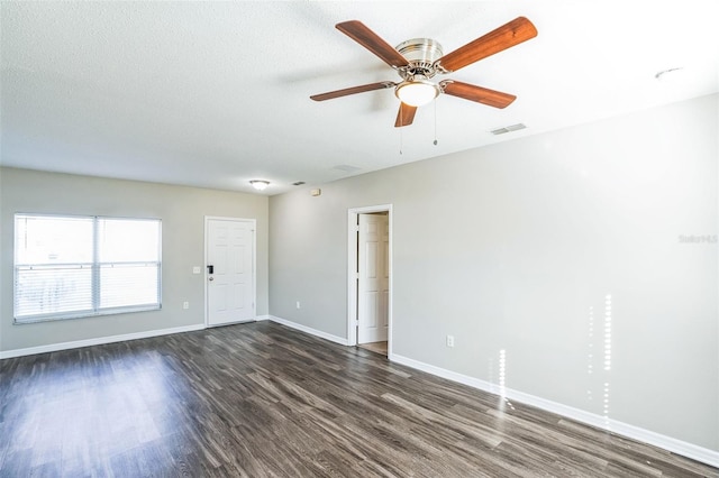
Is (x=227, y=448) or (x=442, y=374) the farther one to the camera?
(x=442, y=374)

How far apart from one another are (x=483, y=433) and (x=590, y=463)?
72 centimetres

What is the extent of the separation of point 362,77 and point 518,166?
6.43ft

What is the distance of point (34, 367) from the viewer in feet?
13.7

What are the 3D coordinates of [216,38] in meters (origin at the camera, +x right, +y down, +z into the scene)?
(-0.76, -1.06, 1.77)

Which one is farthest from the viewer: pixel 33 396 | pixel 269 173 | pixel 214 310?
pixel 214 310

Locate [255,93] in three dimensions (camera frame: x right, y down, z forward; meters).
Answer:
(-0.75, -1.05, 2.41)

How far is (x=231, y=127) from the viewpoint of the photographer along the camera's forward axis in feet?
10.1

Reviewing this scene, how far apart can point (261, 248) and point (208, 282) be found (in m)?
1.23

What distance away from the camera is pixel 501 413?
9.99 ft

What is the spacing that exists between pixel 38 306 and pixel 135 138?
3.32 metres

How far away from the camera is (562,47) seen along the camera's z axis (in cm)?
185

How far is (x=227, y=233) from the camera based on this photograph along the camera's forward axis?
6508mm

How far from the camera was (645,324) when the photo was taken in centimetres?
262

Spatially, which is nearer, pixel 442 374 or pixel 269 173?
pixel 442 374

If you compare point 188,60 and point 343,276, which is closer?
point 188,60

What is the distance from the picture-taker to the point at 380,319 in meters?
5.45

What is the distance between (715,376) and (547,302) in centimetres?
113

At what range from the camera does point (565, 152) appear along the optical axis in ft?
9.93

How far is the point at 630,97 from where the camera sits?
8.03 ft

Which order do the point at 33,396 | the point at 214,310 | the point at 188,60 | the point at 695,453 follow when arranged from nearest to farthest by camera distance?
the point at 188,60
the point at 695,453
the point at 33,396
the point at 214,310

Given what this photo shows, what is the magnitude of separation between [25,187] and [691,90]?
7338 millimetres

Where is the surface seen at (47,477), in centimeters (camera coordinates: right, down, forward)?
(-205, 157, 220)
